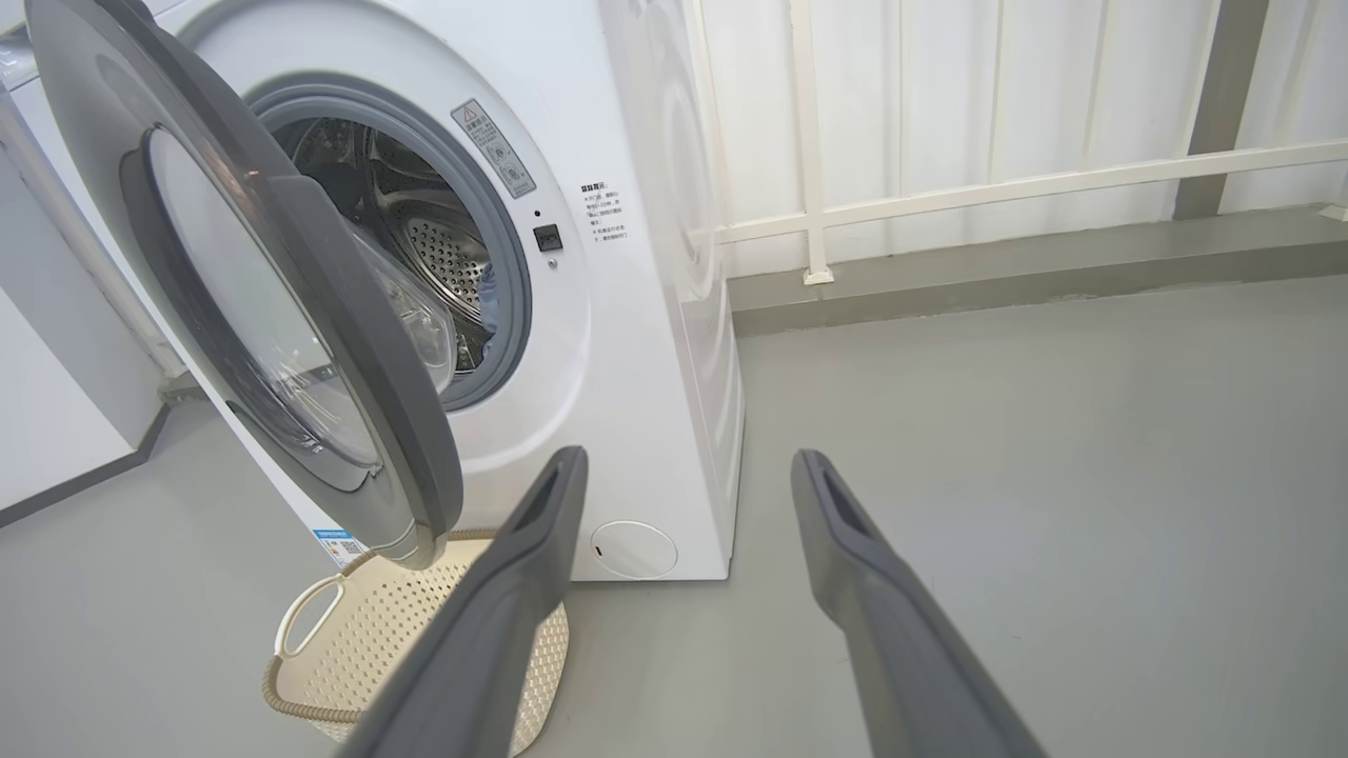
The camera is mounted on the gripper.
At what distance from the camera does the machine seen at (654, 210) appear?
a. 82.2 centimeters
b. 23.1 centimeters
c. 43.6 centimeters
c
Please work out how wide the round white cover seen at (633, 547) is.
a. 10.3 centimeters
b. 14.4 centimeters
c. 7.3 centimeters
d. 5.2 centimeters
a
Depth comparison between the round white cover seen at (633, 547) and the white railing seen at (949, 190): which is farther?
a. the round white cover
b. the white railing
b
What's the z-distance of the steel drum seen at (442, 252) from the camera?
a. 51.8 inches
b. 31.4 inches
b
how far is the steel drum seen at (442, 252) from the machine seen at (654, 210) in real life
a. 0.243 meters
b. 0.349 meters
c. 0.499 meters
c
